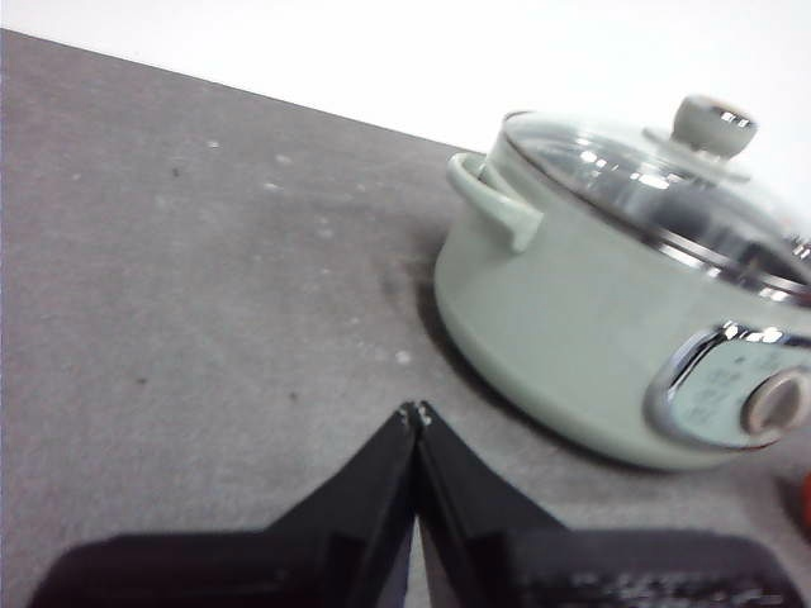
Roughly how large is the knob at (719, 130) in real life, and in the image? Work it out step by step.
True span ≈ 4.3 cm
Endpoints: (676, 112), (747, 143)
Span in pixels = √((747 − 676)² + (143 − 112)²) = 77 px
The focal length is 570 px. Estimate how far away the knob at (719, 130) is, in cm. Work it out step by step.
Depth = focal length × true span ÷ span in pixels = 570 × 4.3 ÷ 77 = 31.8 cm
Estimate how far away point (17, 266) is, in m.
0.316
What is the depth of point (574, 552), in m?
0.055
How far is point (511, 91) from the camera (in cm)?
82.6
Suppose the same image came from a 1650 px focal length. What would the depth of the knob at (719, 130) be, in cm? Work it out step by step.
Depth = focal length × true span ÷ span in pixels = 1650 × 4.3 ÷ 77 = 92.1 cm
